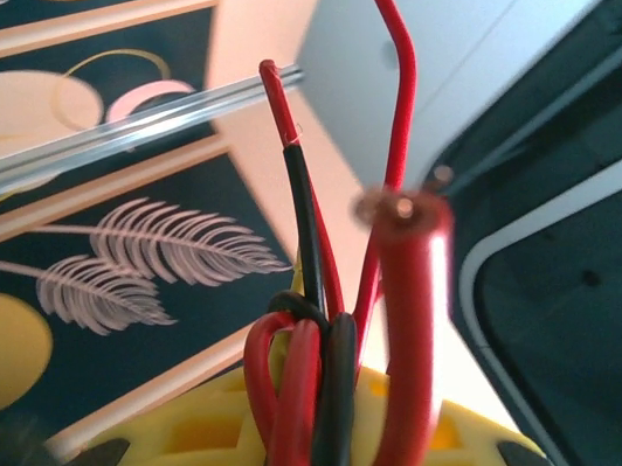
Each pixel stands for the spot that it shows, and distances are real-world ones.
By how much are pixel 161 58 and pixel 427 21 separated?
1.25 metres

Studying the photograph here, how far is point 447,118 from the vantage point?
2.04 metres

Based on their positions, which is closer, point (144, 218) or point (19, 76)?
point (19, 76)

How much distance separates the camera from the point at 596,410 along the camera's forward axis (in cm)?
263.4

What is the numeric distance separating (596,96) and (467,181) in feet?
2.48

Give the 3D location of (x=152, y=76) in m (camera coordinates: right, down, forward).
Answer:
(-0.262, -0.259, 0.745)

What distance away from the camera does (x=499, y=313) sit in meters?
2.75

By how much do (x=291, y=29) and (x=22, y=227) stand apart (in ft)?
1.91

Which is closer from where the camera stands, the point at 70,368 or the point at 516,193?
the point at 70,368

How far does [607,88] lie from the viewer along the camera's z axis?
182.0 cm

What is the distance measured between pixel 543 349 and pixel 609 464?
662 millimetres

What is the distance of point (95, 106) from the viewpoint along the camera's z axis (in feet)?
2.41

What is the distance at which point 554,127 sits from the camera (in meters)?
2.08

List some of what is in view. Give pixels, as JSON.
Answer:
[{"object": "cables", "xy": [323, 394]}]

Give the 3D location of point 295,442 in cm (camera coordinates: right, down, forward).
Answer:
(-0.2, 2.8, 6.1)

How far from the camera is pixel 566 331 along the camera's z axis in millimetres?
2690

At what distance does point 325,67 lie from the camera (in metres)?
2.03

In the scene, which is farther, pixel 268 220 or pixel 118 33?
pixel 268 220
